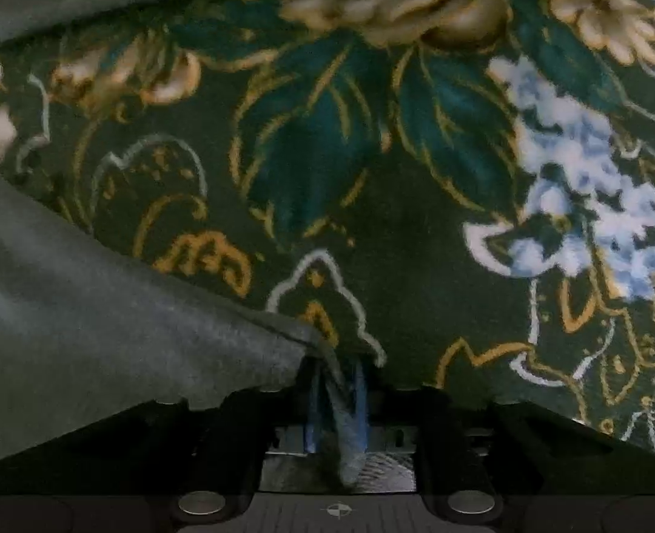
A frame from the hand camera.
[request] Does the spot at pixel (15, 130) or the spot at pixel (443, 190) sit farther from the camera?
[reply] spot at pixel (15, 130)
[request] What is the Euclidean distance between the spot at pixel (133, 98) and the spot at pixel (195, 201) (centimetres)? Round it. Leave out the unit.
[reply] 7
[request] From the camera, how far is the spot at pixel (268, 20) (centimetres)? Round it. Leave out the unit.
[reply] 21
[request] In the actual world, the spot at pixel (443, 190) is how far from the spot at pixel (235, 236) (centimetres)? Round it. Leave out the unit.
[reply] 9
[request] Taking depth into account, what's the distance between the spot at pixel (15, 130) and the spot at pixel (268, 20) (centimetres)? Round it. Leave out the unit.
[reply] 16
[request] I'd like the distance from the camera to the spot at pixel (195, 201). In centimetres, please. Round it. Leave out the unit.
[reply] 19
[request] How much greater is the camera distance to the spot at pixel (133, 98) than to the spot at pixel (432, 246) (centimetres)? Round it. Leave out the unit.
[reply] 3
